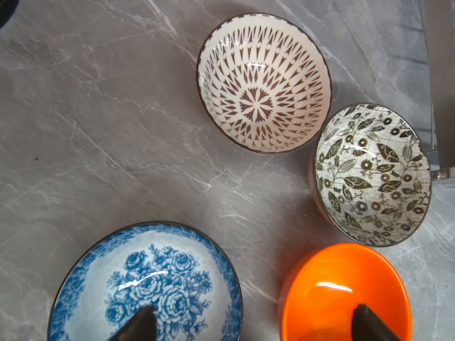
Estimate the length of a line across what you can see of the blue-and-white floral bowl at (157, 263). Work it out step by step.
Actual size ≈ 11.7 cm
Edges: (59, 290), (239, 334)
Size in pixels = √((239 − 59)² + (334 − 290)²) = 185 px
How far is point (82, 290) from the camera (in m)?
0.173
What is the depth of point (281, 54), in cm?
24.2
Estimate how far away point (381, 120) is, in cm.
24.2
